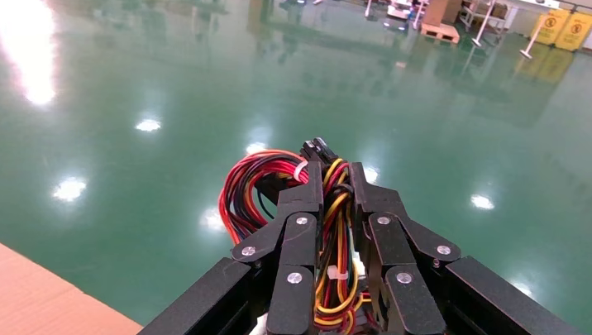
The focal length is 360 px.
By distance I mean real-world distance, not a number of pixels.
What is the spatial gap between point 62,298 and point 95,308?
3.9 cm

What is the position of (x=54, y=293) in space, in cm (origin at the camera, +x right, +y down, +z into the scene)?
(-28.6, 15.0, 43.6)

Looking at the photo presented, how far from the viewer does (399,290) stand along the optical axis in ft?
0.27

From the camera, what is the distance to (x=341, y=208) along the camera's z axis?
14.9cm

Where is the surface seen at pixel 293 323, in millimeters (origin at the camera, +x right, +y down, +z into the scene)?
(-1, 33, 75)

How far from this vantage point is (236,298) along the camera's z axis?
91 mm

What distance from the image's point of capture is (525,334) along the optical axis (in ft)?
0.24

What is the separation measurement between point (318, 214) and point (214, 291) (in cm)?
4.4

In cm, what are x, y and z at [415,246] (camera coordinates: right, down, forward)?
(3.5, 2.3, 10.2)

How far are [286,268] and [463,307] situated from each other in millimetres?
46

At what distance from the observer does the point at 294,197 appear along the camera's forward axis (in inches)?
5.08

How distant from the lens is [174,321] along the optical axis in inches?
3.10

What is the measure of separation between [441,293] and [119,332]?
43.1cm

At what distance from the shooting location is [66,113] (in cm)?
205.4

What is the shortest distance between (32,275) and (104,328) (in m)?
0.12

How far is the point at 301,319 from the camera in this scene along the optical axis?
7.6 cm

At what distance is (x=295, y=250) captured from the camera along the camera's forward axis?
0.10 meters
